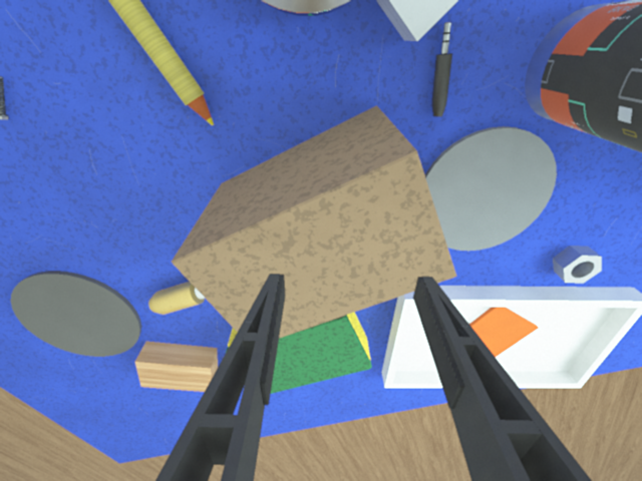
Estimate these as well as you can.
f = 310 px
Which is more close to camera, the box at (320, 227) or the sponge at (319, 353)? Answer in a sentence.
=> In this photo, of the box at (320, 227) and the sponge at (319, 353), the one closer to the camera is the box.
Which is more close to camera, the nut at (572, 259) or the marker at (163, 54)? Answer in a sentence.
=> In this photo, of the nut at (572, 259) and the marker at (163, 54), the one closer to the camera is the marker.
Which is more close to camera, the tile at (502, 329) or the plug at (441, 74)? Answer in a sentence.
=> In this photo, of the tile at (502, 329) and the plug at (441, 74), the one closer to the camera is the plug.
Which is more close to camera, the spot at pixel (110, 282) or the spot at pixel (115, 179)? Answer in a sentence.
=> In this photo, of the spot at pixel (110, 282) and the spot at pixel (115, 179), the one closer to the camera is the spot at pixel (115, 179).
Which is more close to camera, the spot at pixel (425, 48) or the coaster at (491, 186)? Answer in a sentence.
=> In this photo, of the spot at pixel (425, 48) and the coaster at (491, 186), the one closer to the camera is the spot at pixel (425, 48).
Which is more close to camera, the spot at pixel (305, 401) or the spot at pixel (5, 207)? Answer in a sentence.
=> In this photo, of the spot at pixel (305, 401) and the spot at pixel (5, 207), the one closer to the camera is the spot at pixel (5, 207).
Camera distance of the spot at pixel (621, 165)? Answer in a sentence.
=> The spot at pixel (621, 165) has a depth from the camera of 205 mm.
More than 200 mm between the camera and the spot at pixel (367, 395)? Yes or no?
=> yes
